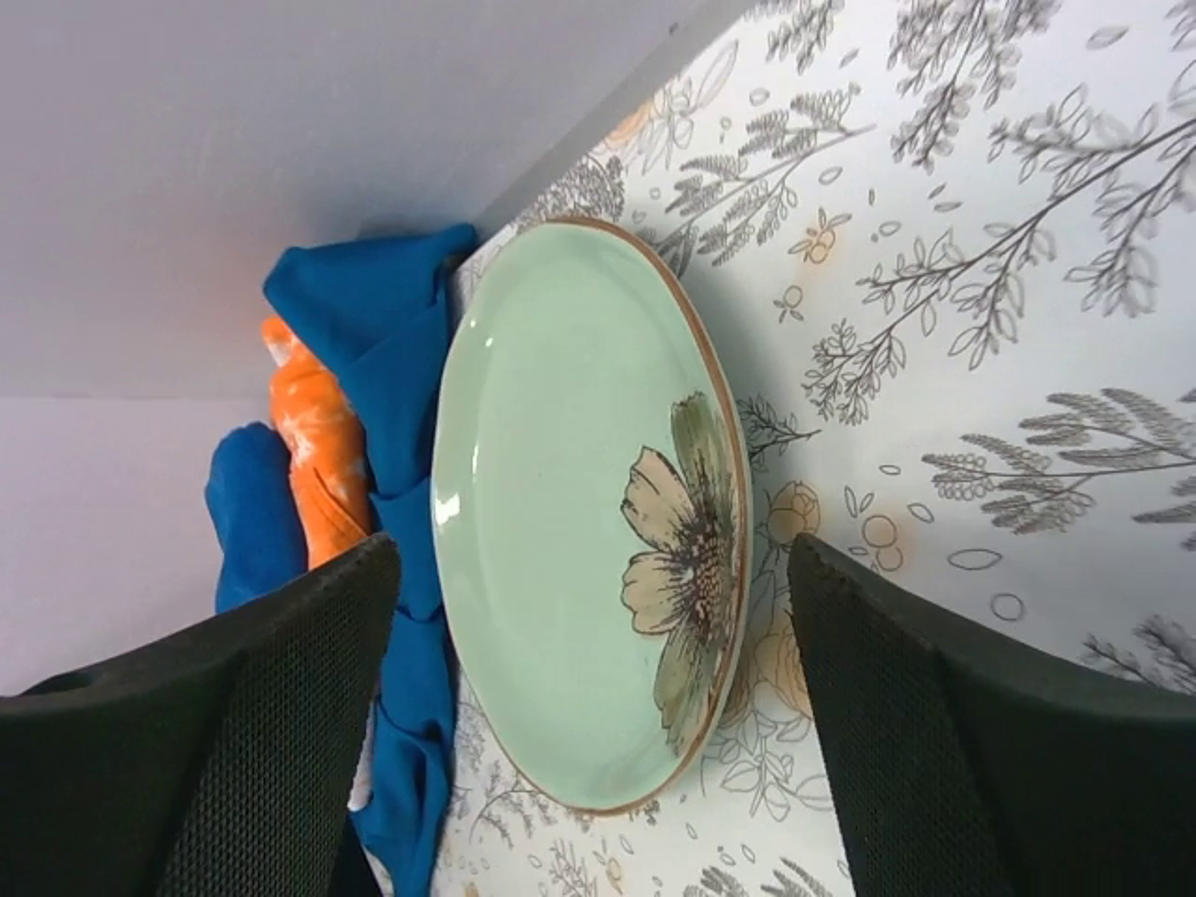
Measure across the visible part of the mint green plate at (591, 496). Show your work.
Physical span ≈ 18.5 cm
Opposite edges: (576, 218), (606, 812)
Span in pixels = √((606 − 576)² + (812 − 218)²) = 595 px
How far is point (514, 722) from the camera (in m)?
0.28
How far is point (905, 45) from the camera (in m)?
0.16
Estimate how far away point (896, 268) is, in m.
0.17
